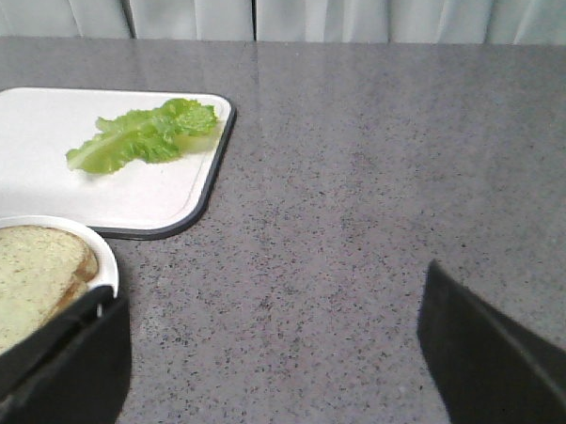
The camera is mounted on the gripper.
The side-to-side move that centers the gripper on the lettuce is 12.2 cm to the left.
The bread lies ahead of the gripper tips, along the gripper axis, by 19.3 cm.
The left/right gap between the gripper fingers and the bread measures 17.4 cm to the left.
